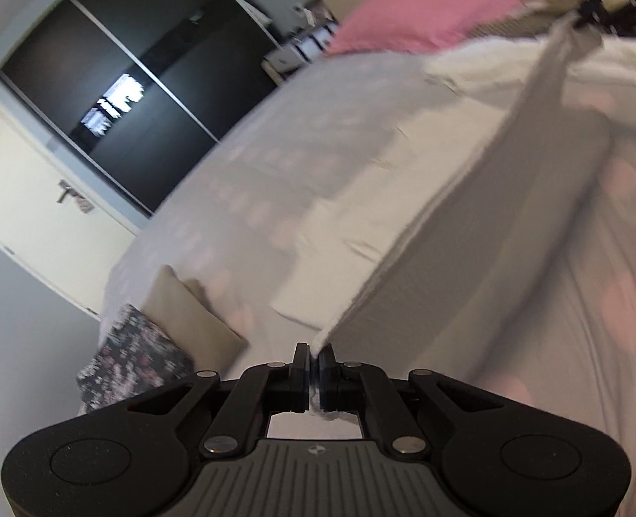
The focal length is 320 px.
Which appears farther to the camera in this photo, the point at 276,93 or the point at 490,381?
the point at 276,93

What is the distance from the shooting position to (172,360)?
398 millimetres

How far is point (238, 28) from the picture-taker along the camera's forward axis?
2021mm

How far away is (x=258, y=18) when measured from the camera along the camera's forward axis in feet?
6.681

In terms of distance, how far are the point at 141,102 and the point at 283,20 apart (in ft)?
4.144

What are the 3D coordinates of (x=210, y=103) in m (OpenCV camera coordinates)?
(-0.824, -1.207, 2.178)

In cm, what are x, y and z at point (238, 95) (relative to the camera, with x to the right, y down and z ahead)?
(-62.2, -129.9, 225.7)

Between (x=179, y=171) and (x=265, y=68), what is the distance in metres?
1.057

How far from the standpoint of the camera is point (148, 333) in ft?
1.534

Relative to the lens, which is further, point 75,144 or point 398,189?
point 75,144

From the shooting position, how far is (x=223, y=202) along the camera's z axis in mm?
883

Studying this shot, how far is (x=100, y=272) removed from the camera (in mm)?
2162

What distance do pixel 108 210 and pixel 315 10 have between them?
2039mm

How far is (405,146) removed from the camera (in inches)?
20.89

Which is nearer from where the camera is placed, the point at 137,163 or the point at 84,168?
the point at 84,168

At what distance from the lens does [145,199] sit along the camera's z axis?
7.298 feet

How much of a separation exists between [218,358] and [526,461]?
0.429 metres

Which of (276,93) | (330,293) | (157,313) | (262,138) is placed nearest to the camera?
(330,293)

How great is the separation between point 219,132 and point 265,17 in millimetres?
1062

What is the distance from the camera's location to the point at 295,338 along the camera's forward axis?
1.312 ft

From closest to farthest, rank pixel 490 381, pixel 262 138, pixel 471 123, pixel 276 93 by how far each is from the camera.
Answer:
pixel 490 381 < pixel 471 123 < pixel 262 138 < pixel 276 93

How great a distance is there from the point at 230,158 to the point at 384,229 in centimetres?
89.4

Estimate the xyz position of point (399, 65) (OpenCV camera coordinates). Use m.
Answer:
(0.241, -0.579, 0.816)
